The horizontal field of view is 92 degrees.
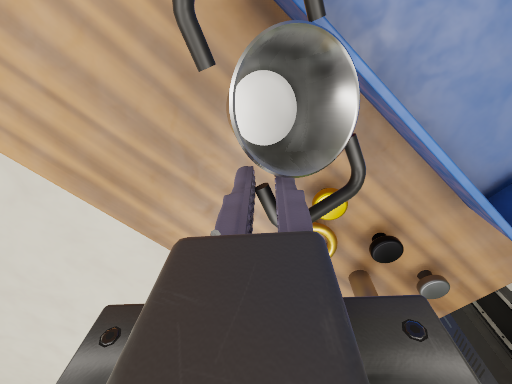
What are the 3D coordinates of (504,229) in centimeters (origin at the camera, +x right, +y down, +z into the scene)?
(25.3, 3.8, 25.3)

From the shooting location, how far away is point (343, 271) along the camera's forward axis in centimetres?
39.1

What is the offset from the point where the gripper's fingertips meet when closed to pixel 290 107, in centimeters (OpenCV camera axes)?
(2.0, -5.2, 1.8)

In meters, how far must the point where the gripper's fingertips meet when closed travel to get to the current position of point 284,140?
0.04

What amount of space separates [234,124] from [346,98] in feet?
0.24

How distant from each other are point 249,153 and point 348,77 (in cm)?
7.5

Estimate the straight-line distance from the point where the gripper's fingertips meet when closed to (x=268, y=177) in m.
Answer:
0.15

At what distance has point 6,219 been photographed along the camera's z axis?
4.533ft

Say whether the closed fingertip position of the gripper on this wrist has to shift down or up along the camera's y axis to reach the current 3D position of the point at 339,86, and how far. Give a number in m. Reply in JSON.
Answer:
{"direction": "up", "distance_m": 0.054}

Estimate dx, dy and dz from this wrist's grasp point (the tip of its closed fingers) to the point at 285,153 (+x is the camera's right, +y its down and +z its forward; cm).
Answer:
(1.4, -1.6, 0.4)

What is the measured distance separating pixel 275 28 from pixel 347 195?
11.1 cm

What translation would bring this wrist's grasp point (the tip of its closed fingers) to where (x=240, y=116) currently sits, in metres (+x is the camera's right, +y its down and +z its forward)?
(-0.017, -0.042, 0.007)

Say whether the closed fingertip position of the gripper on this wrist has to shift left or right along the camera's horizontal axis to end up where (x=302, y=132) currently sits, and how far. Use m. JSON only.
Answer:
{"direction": "right", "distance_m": 0.028}

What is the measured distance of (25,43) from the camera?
25.4 cm

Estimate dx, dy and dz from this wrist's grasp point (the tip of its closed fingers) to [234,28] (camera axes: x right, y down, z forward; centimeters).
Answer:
(-2.7, -14.7, 7.1)

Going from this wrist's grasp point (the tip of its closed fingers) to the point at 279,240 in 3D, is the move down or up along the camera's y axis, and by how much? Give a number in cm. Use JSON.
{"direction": "down", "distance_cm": 2.0}

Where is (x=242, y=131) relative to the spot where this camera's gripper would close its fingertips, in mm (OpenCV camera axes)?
(-16, -33, 10)

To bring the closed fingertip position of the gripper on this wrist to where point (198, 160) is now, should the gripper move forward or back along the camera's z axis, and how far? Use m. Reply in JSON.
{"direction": "forward", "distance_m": 0.141}

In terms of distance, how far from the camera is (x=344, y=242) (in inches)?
14.27

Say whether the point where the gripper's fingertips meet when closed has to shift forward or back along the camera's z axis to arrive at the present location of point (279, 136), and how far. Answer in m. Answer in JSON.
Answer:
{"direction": "forward", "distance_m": 0.021}
